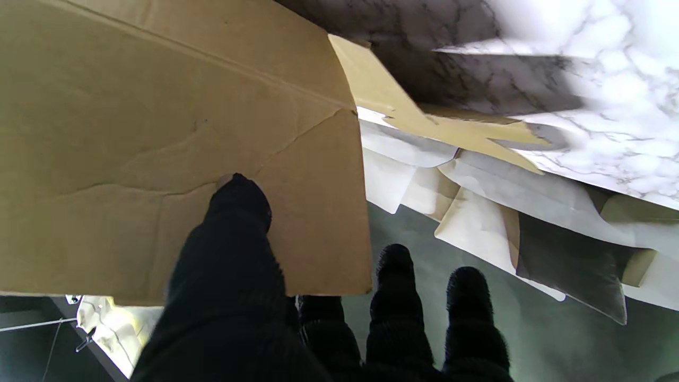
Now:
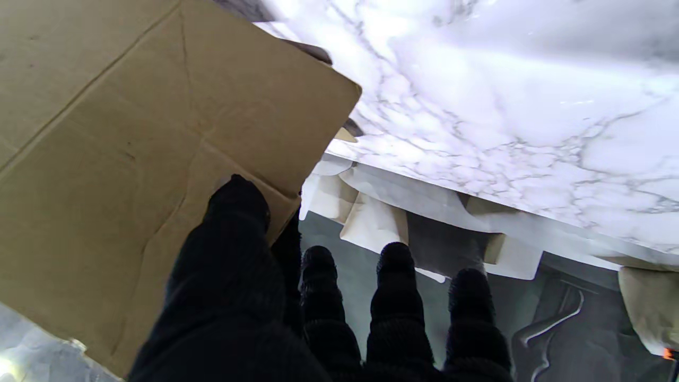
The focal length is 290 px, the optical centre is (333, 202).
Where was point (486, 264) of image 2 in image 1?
[624, 285]
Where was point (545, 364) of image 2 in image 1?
out of view
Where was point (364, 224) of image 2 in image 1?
[465, 223]
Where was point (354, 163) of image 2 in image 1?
[458, 154]
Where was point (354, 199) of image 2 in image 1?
[454, 194]
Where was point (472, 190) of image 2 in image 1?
[639, 189]
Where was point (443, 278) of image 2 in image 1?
[563, 296]
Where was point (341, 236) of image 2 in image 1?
[436, 235]
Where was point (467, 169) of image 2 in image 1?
[651, 159]
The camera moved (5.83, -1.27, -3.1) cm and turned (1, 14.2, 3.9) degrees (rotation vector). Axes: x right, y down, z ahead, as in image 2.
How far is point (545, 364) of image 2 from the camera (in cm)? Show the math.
In image 1: out of view, so can't triangulate
Estimated depth: about 73.0 cm
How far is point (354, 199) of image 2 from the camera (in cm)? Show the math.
In image 1: (454, 194)
Lens distortion: small
With the camera's turn undone = (454, 194) rotated by (-1, -14.2, -3.9) degrees = (375, 194)
Shift in x = 375 - 354 = 21 px
Pixels from centre = 375 - 333 = 42 px
Depth = (focal length * move right - pixels from centre * move ahead) / shift = (290 * 5.83 - 42 * (-3.1)) / 21 = (1690.7 - (-130.2)) / 21 = 1820.9 / 21 = 86.7 cm
